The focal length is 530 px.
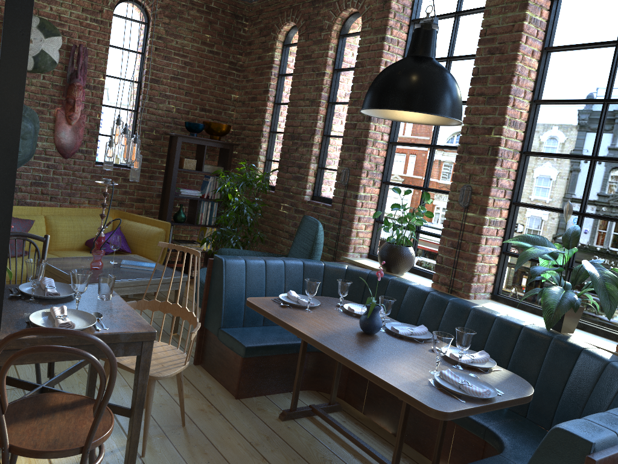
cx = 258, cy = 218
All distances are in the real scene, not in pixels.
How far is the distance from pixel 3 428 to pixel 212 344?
202cm

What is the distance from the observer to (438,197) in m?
4.15

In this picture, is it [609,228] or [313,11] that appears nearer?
[609,228]

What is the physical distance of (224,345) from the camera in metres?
3.58

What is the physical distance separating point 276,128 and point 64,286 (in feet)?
11.7

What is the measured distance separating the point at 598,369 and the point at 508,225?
120cm

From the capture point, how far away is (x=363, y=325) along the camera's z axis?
2.95m

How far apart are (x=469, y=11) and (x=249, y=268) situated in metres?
2.53

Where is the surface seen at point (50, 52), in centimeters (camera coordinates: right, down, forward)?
(-199, -158, 507)

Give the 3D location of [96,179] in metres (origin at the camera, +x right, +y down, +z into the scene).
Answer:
(-1.72, -0.41, 5.63)

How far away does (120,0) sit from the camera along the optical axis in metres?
5.52

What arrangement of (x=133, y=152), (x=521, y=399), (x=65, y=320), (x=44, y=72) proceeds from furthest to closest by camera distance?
(x=44, y=72) → (x=133, y=152) → (x=521, y=399) → (x=65, y=320)

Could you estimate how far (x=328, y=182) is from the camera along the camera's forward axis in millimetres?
5051

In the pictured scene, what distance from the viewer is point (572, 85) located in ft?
11.0

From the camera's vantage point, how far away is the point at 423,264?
4.23 m

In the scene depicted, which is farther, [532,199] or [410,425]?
[532,199]

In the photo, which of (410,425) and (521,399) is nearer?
(521,399)

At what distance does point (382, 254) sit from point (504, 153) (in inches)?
45.4

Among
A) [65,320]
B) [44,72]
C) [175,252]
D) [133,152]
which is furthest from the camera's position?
[175,252]

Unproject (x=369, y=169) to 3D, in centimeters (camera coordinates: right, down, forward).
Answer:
(94, -41, 451)

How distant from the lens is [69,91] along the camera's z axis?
17.2ft

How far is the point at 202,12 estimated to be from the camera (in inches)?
234

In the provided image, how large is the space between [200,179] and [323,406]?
3.52m
